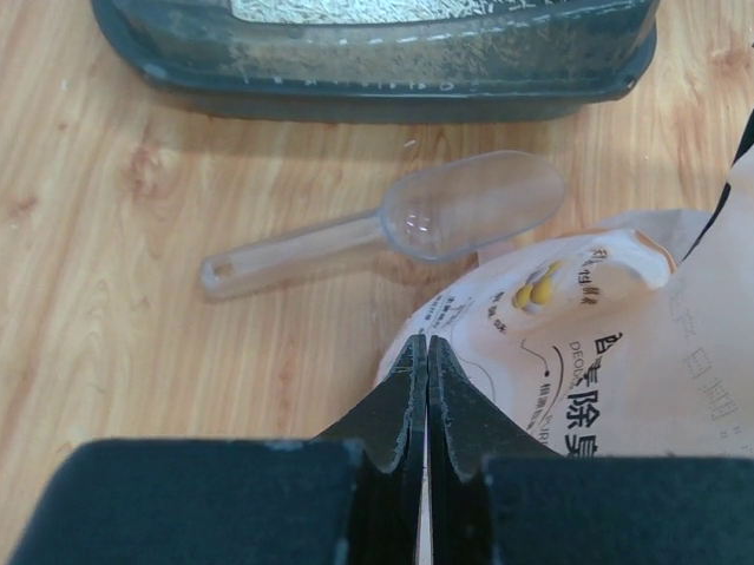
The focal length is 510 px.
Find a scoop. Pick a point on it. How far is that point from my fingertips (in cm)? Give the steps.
Where the fingertips would meet: pixel (426, 348), depth ≈ 14.9 cm
Scoop: pixel (461, 205), depth ≈ 36.3 cm
Ahead = object depth − fingertip depth = 36.3 − 14.9 = 21.4 cm
Right of the fingertips ≈ 2.3 cm
Down from the fingertips ≈ -7.6 cm
Total distance = √(ahead² + right² + down²) = √(21.4² + 2.3² + (-7.6)²) = 22.8 cm
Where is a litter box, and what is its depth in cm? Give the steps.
Location: (524, 59)
Edges: (128, 61), (649, 61)
Size in the image = 649 − 128 = 521 px
Real size ≈ 31.8 cm
Distance from the camera = focal length × real size ÷ size in the image = 510 × 31.8 ÷ 521 = 31.1 cm
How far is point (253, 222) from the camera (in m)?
0.33
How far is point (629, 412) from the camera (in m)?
0.15
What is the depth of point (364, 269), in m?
0.34
